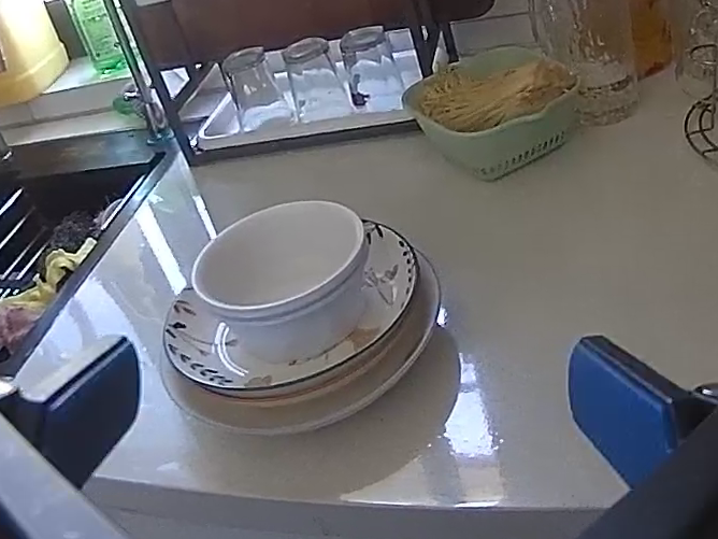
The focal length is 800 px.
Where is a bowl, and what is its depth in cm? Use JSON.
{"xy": [316, 306], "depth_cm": 46.6}
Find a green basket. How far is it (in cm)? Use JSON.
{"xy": [525, 140], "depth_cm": 64.6}
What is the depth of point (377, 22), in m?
0.820
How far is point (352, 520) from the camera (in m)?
0.422
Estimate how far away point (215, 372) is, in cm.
50.5
